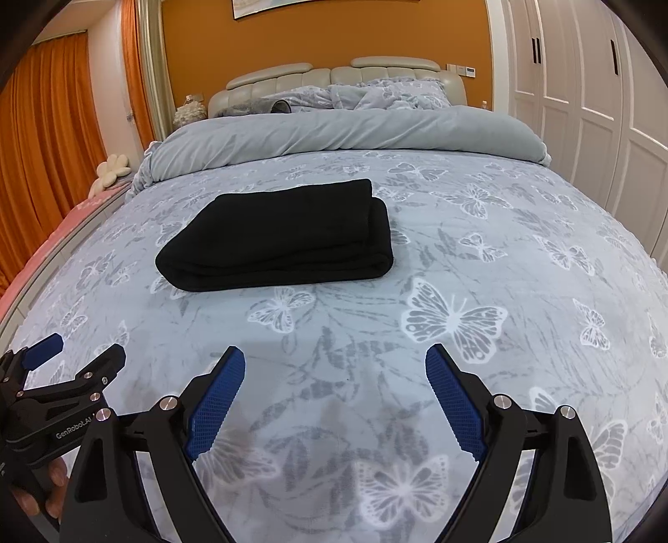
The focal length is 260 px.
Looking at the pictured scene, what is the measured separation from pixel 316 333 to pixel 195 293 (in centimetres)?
18.3

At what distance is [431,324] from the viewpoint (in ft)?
0.78

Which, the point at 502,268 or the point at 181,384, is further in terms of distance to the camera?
the point at 502,268

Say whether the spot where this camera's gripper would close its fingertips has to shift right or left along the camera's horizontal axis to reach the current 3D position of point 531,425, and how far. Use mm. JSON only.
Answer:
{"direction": "right", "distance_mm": 68}

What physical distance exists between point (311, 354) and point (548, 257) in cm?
36.2

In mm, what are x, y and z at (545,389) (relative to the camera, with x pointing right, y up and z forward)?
(189, -97, 160)

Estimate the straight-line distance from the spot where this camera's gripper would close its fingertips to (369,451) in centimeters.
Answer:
9.4

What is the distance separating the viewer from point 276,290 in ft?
0.98

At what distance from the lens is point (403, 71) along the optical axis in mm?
1262

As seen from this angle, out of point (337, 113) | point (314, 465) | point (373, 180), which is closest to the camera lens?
point (314, 465)

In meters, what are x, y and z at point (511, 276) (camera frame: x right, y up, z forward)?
(0.221, 0.006, 0.271)

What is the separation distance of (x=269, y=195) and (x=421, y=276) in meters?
0.26

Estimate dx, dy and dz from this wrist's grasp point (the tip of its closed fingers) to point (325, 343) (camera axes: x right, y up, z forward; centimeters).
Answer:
(-1.0, -2.1, 10.6)

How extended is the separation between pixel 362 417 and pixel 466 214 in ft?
1.21

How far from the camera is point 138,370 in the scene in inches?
8.63

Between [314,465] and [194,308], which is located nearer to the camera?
[314,465]

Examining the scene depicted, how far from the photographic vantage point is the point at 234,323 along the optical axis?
26.4cm

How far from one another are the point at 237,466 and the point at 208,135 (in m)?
1.13

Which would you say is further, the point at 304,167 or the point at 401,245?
the point at 304,167

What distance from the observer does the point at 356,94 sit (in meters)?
1.03

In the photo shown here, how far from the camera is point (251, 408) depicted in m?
0.19

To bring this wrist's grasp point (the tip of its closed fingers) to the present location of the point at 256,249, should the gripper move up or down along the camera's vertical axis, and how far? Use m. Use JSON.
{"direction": "up", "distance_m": 0.072}

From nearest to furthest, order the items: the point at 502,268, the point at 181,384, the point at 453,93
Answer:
the point at 181,384
the point at 502,268
the point at 453,93

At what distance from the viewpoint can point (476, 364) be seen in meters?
0.20

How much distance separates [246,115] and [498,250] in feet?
4.24

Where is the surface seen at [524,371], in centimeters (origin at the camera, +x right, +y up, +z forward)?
(17.2, -8.2, 17.9)

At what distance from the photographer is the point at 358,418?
17.9 cm
